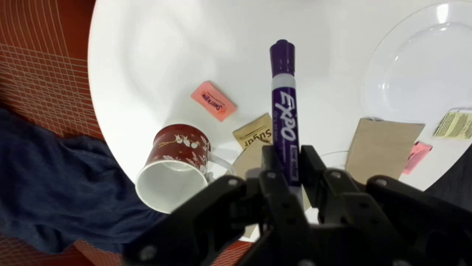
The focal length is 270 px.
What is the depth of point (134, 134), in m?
0.41
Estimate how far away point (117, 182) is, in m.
0.75
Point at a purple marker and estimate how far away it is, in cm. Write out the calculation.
Location: (284, 108)
Edge pixels: (272, 114), (297, 112)
Size in the image = sqrt((297 - 272)^2 + (114 - 112)^2) = 25 px
True size: about 1.6 cm
Depth = focal length * true size / size in the image = 270 * 1.6 / 25 = 17.3 cm
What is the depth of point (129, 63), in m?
0.36
